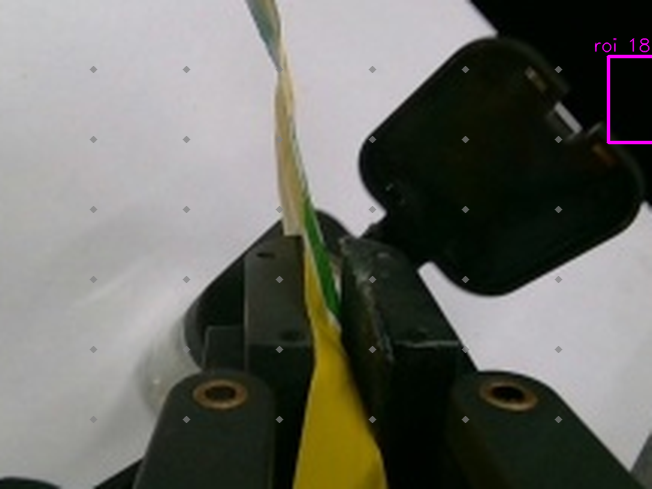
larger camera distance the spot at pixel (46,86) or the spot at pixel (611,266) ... The spot at pixel (611,266).
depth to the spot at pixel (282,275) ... 0.11 metres.
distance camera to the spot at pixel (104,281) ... 0.27 metres.
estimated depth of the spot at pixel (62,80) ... 0.30 metres.
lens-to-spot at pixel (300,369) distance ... 0.09 metres.
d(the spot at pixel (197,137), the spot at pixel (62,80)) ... 0.07 metres.
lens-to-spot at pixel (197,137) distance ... 0.32 metres.
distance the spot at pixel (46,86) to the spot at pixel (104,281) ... 0.10 metres.
